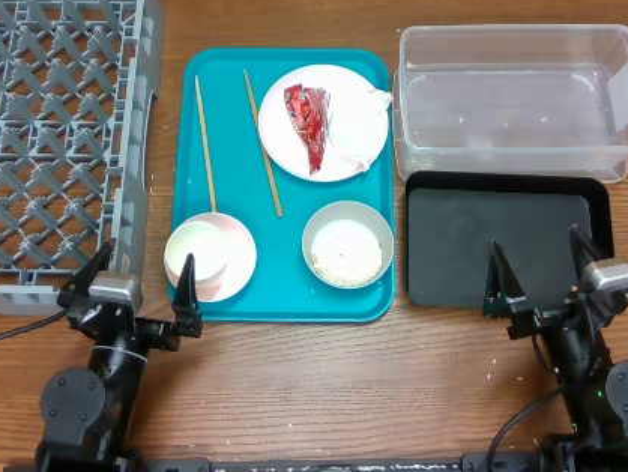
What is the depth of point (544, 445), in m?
0.727
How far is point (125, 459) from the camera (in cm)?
64.6
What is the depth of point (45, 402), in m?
0.592
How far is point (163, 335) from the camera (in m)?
0.685
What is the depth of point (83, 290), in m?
0.723
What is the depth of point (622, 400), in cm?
58.2
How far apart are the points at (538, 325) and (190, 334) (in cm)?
35.9
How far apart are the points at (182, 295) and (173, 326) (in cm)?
5.0
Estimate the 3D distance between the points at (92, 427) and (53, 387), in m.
0.049
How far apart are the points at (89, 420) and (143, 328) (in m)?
0.121
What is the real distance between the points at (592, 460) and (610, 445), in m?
0.045
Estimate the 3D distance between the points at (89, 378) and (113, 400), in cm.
3.3
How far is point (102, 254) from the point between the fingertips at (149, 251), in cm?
5.0
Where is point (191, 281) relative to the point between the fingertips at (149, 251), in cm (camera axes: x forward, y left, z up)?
-1.3, -4.9, -3.2
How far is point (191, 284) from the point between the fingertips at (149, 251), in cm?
6.2
